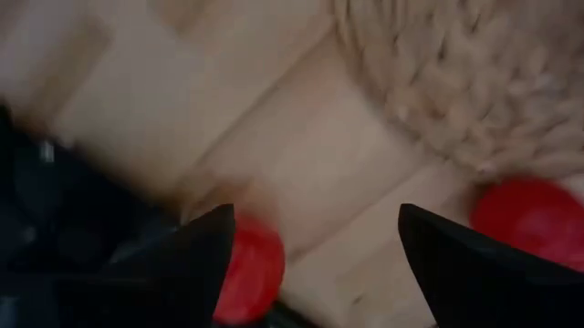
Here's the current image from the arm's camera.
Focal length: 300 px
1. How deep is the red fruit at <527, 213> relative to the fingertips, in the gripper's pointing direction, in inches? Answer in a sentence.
Projected onto the approach axis, the distance from the fingertips to the red fruit at <527, 213> comes to 3.9 in.
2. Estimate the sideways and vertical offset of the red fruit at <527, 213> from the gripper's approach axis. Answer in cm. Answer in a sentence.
To line the gripper up with the red fruit at <527, 213> in its own frame, it should move 16.7 cm right and 5.3 cm down.
